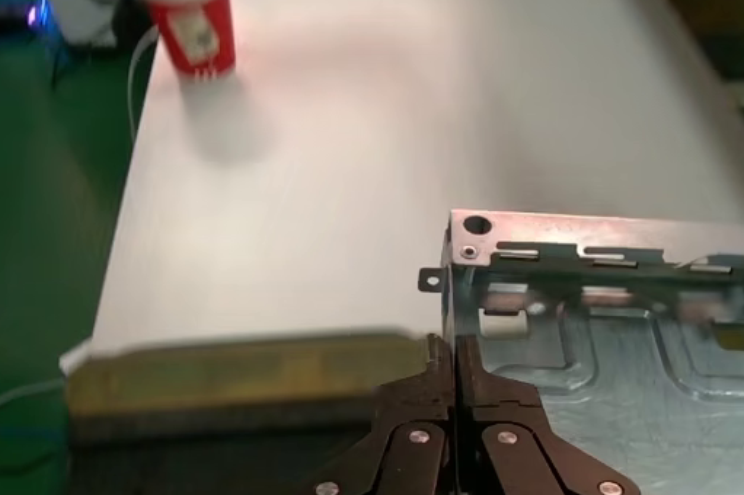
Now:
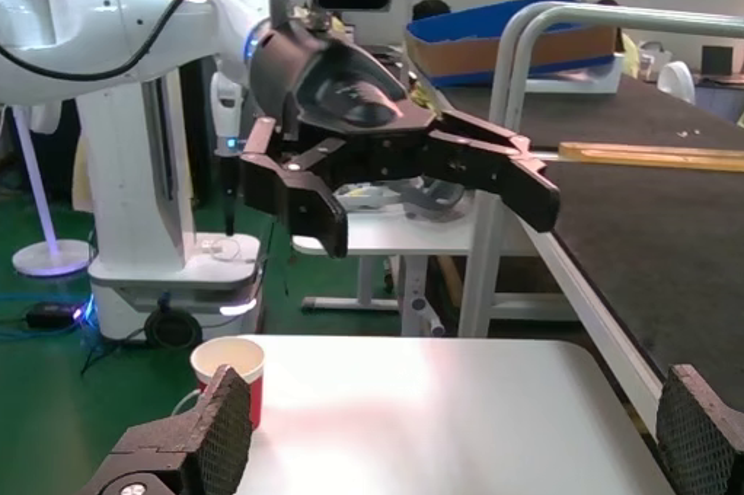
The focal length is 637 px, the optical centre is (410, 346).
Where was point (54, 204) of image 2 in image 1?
out of view
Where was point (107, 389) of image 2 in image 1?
[84, 102]
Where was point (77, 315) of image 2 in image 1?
[33, 17]
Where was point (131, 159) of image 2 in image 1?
out of view
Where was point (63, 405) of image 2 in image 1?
[40, 122]
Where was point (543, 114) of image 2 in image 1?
out of view
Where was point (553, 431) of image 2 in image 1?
[602, 60]
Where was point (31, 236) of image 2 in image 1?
out of view
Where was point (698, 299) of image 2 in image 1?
out of view
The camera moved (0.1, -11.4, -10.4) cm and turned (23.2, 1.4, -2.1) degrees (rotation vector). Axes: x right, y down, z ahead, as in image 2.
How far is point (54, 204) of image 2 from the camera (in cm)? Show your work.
Match in image 1: out of view, so can't triangulate
Depth by eye ≈ 332.6 cm
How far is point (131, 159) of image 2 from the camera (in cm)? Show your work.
Match in image 1: out of view, so can't triangulate
Depth by eye ≈ 194.6 cm
